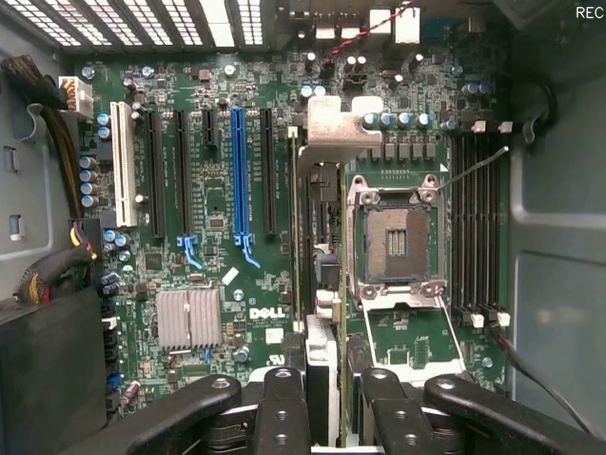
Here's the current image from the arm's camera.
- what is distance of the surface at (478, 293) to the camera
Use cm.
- 29.0 centimeters
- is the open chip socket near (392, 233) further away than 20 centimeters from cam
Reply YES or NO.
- YES
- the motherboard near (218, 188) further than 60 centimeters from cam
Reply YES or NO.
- NO
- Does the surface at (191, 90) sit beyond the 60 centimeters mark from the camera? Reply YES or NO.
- NO
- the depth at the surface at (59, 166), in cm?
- 25.5 centimeters
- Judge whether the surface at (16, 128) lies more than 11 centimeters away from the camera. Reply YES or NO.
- YES
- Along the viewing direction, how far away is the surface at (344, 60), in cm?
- 27.6 centimeters
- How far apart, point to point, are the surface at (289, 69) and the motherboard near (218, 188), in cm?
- 10.2 centimeters
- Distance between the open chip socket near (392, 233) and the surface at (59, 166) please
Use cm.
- 24.2 centimeters
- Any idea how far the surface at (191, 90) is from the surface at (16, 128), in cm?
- 11.0 centimeters
